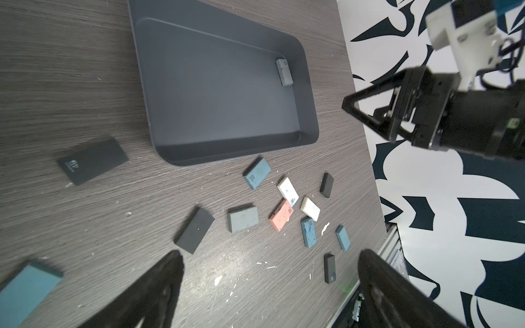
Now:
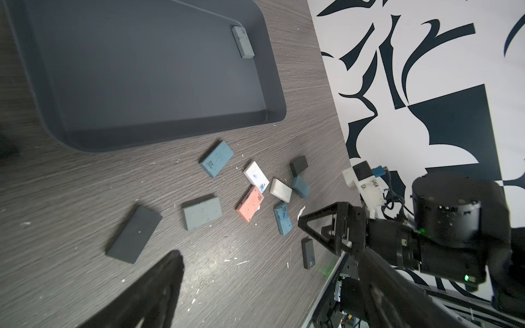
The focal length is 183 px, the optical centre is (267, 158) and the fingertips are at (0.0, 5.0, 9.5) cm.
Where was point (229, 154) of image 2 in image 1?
[267, 170]
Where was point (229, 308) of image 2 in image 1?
[258, 306]
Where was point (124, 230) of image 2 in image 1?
[188, 226]
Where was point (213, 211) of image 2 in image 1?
[252, 218]
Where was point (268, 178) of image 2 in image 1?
[298, 194]
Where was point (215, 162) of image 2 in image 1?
[256, 176]
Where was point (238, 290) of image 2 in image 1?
[266, 291]
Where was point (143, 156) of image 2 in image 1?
[203, 167]
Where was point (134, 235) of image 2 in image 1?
[194, 231]
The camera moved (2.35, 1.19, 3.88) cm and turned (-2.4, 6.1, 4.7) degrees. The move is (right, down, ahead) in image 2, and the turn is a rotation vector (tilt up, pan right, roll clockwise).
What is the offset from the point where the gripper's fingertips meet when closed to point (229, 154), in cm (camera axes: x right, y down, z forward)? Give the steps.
Same point in image 1: (267, 170)
Lens distortion: small
Without the rotation = (267, 170) rotated by (2.4, -6.1, -4.7) degrees = (248, 163)
Shift in x = 248 - 229 = 19 px
Pixels from centre = 248 - 267 = -19 px
Depth = (focal length · move right - pixels from centre · move ahead) / shift = (183 · 2.35 - (-19) · 3.88) / 19 = (430.05 - (-73.72)) / 19 = 503.77 / 19 = 26.5 cm
Right of the camera = (x - centre x) · depth / focal length = (229 - 267) · 26.5 / 183 = -5.5 cm
Down from the camera = (y - centre y) · depth / focal length = (154 - 158) · 26.5 / 183 = -0.6 cm
Offset = (right, down, depth) - fingertips = (-5.5, -0.6, 26.5) - (0.0, 5.0, 9.5) = (-5.5, -5.6, 17.0) cm
Between the fingers? no
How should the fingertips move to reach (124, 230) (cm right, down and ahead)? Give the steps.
Same point in image 1: (188, 226)
Lens distortion: small
Without the rotation = (188, 226) rotated by (2.4, -6.1, -4.7) degrees = (171, 228)
Shift in x = 171 - 124 = 47 px
Pixels from centre = 171 - 267 = -96 px
Depth = (focal length · move right - pixels from centre · move ahead) / shift = (183 · 2.35 - (-96) · 3.88) / 47 = (430.05 - (-372.48)) / 47 = 802.53 / 47 = 17.1 cm
Right of the camera ≈ -13.4 cm
Down from the camera ≈ 6.4 cm
Offset = (right, down, depth) - fingertips = (-13.4, 6.4, 17.1) - (0.0, 5.0, 9.5) = (-13.4, 1.4, 7.6) cm
Between the fingers? no
